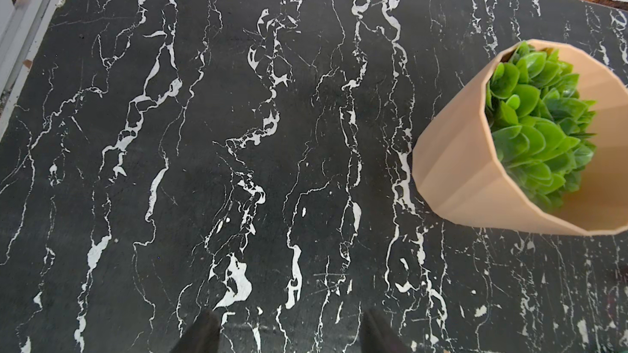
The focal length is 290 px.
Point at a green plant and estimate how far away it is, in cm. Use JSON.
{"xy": [538, 115], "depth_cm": 19.0}
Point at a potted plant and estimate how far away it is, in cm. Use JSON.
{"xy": [487, 172], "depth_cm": 18.9}
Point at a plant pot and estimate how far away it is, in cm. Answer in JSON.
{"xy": [465, 185], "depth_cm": 21.7}
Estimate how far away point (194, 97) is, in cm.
29.3
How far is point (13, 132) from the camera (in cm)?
26.3
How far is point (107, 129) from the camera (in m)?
0.274
